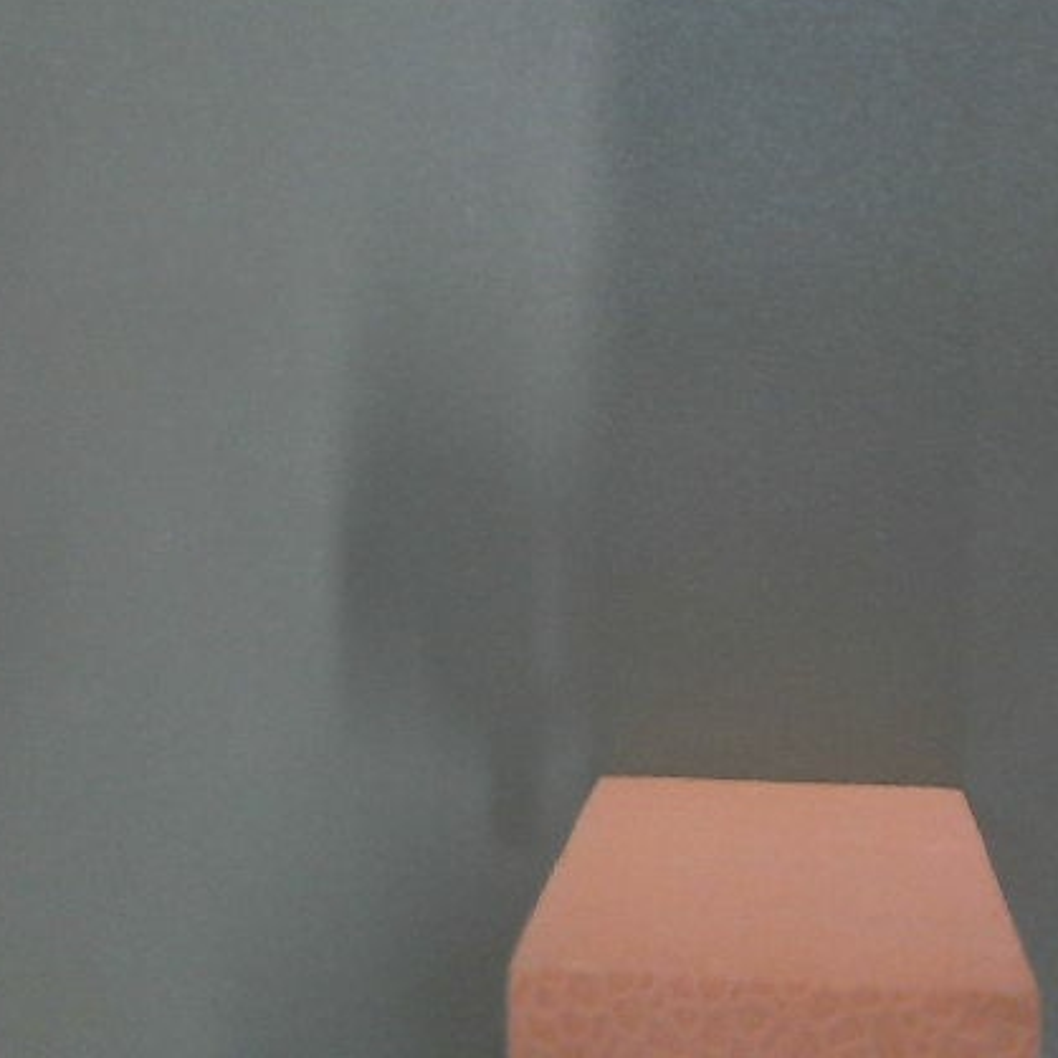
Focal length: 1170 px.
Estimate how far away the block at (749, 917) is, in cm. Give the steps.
Actual size ≈ 6.0 cm
Edges: (532, 917), (1008, 917)
Size in pixels = 1008 − 532 = 476 px
Depth = focal length × actual size ÷ size in pixels = 1170 × 6.0 ÷ 476 = 14.7 cm
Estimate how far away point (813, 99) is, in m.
0.189
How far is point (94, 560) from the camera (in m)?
0.202
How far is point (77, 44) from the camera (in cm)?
19.7
